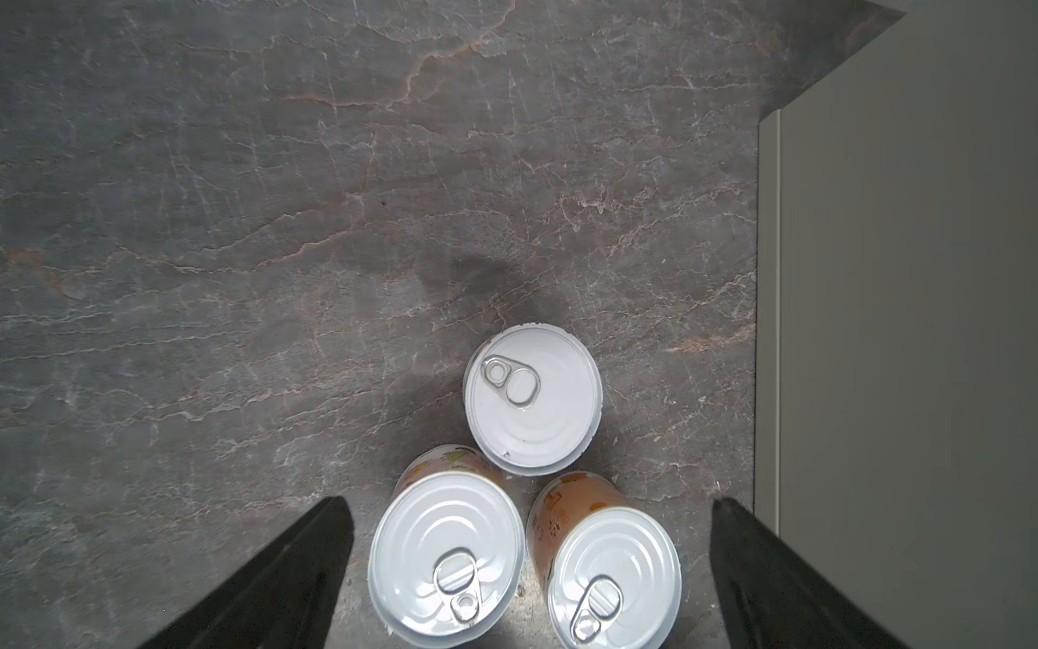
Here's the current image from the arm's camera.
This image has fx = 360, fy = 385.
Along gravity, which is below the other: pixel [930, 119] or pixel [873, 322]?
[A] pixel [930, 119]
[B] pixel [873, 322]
[B]
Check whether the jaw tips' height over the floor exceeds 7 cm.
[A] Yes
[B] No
[A]
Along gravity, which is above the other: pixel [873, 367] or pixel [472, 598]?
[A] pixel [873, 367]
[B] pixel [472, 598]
[A]
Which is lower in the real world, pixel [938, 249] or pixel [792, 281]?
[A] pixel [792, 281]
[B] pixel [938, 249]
[A]
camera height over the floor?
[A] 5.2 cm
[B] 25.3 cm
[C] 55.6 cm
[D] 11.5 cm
[B]
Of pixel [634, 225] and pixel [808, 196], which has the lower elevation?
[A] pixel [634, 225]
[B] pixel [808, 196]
[A]
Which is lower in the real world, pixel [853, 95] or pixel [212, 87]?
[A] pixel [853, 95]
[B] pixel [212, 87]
[B]
